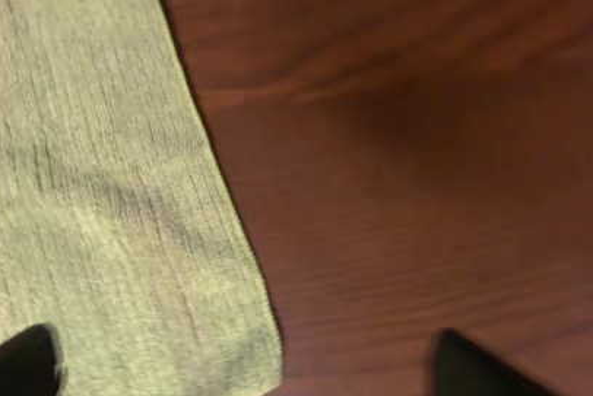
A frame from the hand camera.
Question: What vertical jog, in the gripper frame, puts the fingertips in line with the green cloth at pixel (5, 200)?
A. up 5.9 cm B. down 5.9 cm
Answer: B

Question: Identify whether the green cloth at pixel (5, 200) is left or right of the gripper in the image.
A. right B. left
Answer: B

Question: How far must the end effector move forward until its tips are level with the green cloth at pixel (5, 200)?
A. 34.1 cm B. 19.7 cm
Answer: B

